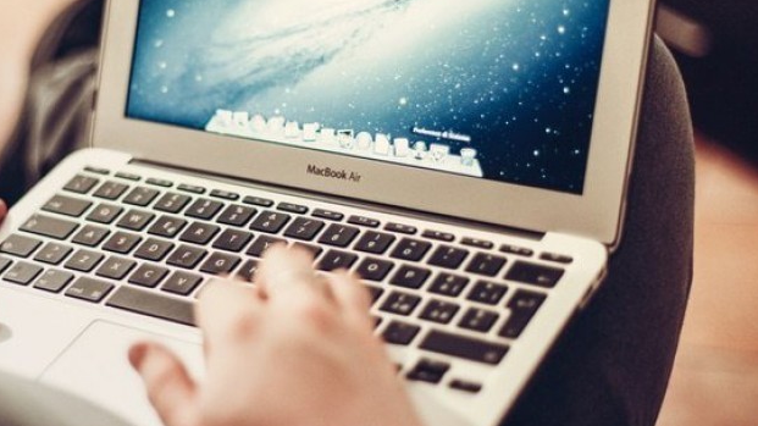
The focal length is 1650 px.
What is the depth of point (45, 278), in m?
0.883
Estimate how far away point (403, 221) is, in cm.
87.7
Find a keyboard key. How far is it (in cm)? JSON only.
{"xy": [464, 347], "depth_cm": 77.9}
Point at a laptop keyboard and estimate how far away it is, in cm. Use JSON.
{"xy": [232, 237], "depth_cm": 88.2}
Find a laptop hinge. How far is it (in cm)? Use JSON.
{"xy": [346, 203], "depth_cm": 90.4}
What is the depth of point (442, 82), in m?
0.879
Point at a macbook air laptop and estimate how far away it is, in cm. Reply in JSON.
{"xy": [347, 100], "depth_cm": 90.2}
